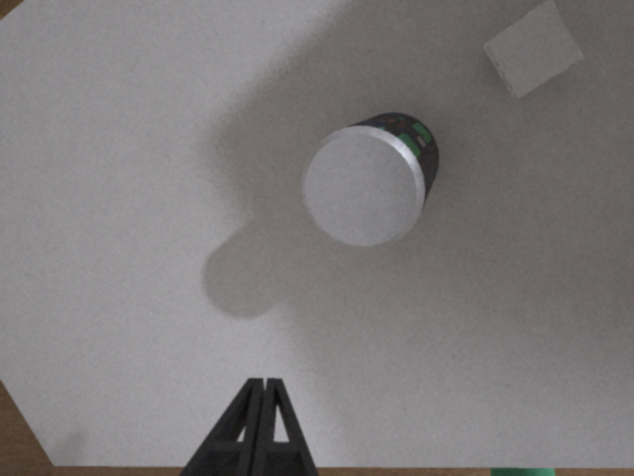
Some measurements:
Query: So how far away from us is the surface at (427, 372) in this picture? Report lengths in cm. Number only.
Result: 39.2
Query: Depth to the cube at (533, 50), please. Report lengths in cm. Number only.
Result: 24.6
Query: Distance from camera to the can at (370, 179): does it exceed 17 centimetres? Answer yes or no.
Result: Yes.
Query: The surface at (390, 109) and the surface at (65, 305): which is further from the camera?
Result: surface at (65, 305)
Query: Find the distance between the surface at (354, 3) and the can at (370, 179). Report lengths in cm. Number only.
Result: 15.8
